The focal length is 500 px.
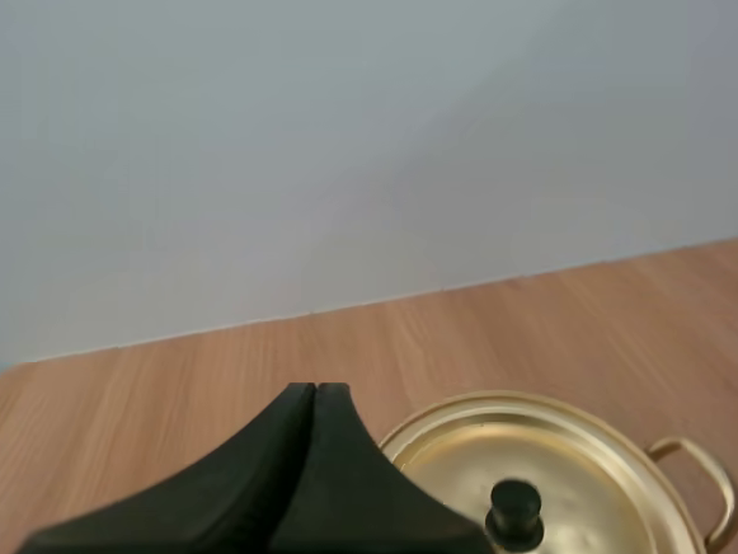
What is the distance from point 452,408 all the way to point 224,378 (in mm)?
240

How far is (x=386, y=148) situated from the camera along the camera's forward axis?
1.401ft

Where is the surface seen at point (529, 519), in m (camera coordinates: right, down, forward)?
(0.073, 0.111, 0.223)

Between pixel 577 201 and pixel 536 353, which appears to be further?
pixel 577 201

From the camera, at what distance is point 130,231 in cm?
43.6

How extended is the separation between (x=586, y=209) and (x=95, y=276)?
1.567 ft

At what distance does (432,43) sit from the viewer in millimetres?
381

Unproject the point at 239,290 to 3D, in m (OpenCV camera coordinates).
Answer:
(-0.129, 0.013, 0.492)

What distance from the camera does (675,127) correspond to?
0.455 meters

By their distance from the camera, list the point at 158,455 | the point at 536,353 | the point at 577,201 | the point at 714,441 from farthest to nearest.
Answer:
the point at 577,201 → the point at 536,353 → the point at 158,455 → the point at 714,441

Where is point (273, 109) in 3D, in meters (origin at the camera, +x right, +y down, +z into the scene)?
(-0.076, -0.133, 0.392)

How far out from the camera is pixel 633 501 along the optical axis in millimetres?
254

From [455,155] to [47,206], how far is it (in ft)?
1.149

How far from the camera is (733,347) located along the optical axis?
41.6cm

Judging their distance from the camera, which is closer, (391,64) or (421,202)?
(391,64)

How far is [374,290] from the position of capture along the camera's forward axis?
0.515 metres

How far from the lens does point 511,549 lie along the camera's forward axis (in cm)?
23.1

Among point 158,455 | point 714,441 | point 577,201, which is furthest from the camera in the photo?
point 577,201

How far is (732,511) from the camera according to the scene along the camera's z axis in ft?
0.736

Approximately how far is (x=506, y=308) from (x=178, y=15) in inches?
14.70

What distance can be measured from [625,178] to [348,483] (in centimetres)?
49.8

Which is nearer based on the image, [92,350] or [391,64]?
[391,64]

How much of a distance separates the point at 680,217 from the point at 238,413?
0.485 meters
